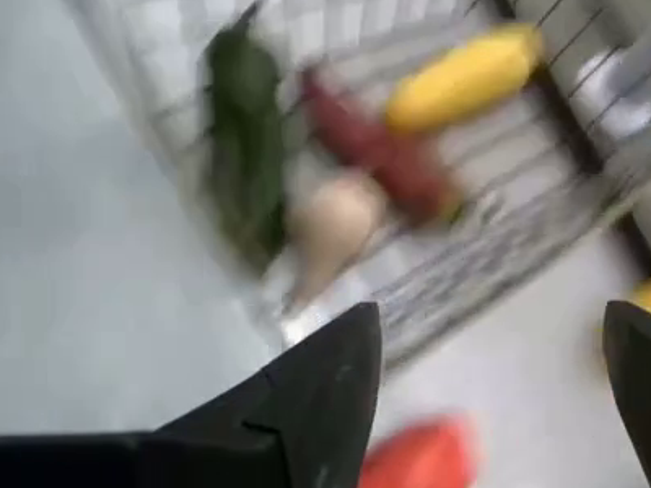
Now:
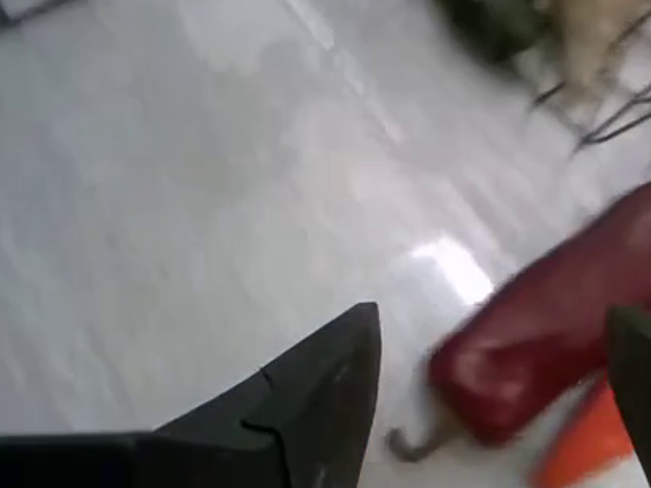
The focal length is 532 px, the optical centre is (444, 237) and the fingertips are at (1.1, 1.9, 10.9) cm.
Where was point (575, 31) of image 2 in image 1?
[312, 261]
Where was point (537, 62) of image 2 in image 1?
[281, 269]
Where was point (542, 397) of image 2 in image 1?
out of view
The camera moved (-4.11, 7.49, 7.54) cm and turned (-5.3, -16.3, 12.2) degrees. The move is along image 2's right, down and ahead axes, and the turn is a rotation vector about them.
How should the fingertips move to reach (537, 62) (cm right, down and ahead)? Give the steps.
Same point in image 1: (281, 269)
Lens distortion: small
Corrected for the turn = (281, 269) rotated by (5.3, 16.3, -12.2) degrees = (441, 236)
Shift in y = 236 - 62 = 174 px
Pixels from centre = 236 - 237 = -1 px
Depth = (focal length · move down - pixels from centre · move ahead) / shift = (532 · 7.49 - (-1) · 7.54) / 174 = (3984.68 - (-7.54)) / 174 = 3992.22 / 174 = 22.9 cm
Right of the camera = (x - centre x) · depth / focal length = (537 - 444) · 22.9 / 532 = 4.0 cm
Down from the camera = (y - centre y) · depth / focal length = (62 - 237) · 22.9 / 532 = -7.5 cm
Offset = (right, down, depth) - fingertips = (4.0, -7.5, 22.9) - (1.1, 1.9, 10.9) = (2.9, -9.4, 12.0) cm
Would closing now pinch that exact spot? no
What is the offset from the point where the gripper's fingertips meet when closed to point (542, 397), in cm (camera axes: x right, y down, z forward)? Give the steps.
Same point in image 1: out of view, so can't triangulate
Estimated depth ≈ 16.6 cm
Right of the camera = (x - centre x) · depth / focal length = (542 - 444) · 16.6 / 532 = 3.1 cm
Down from the camera = (y - centre y) · depth / focal length = (397 - 237) · 16.6 / 532 = 5.0 cm
Offset = (right, down, depth) - fingertips = (3.1, 5.0, 16.6) - (1.1, 1.9, 10.9) = (2.0, 3.1, 5.7) cm
Would closing now pinch that exact spot? no
